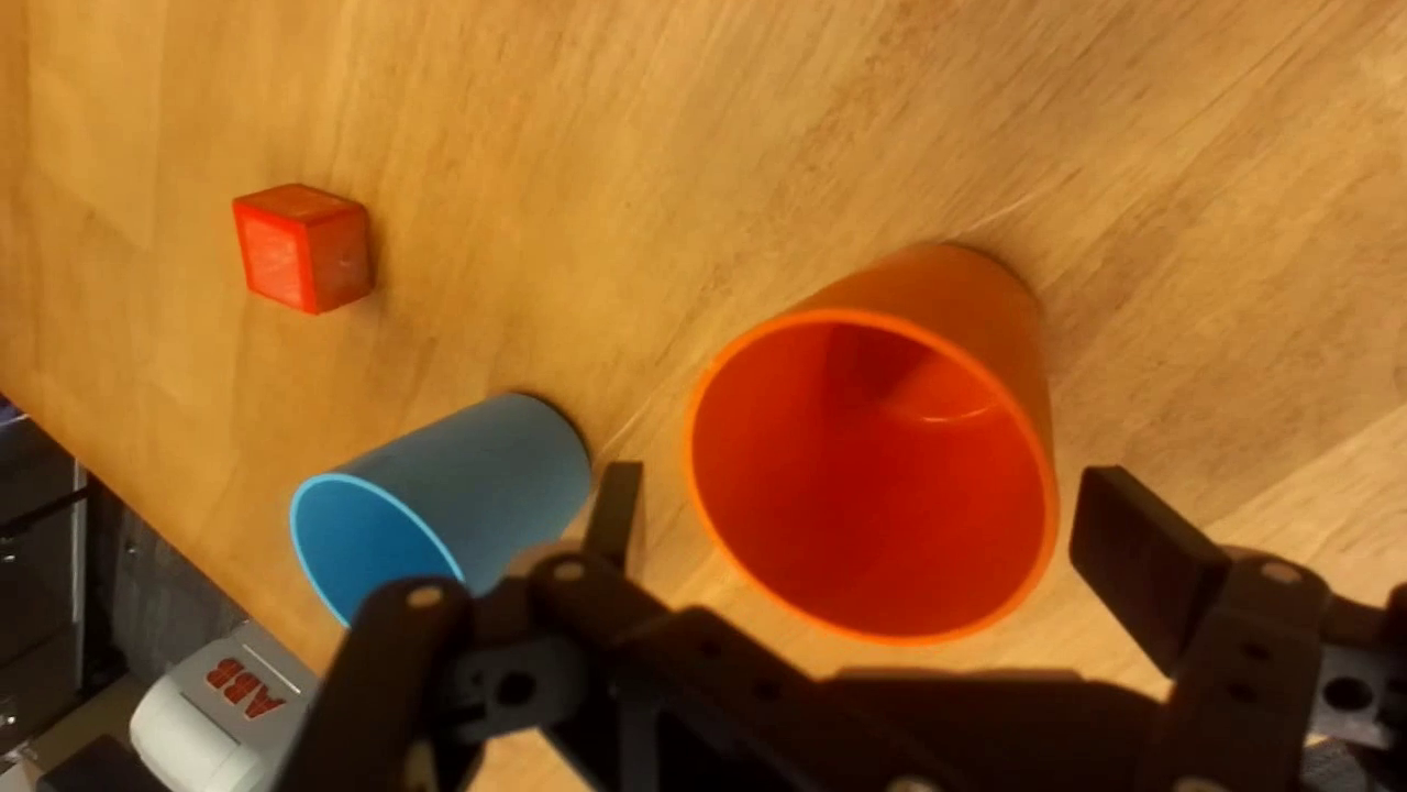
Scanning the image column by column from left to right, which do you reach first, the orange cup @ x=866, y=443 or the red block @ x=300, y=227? the red block
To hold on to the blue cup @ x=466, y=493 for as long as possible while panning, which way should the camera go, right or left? left
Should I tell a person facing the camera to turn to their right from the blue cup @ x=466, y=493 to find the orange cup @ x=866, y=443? no
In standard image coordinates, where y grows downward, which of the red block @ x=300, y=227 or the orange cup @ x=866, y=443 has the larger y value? the orange cup
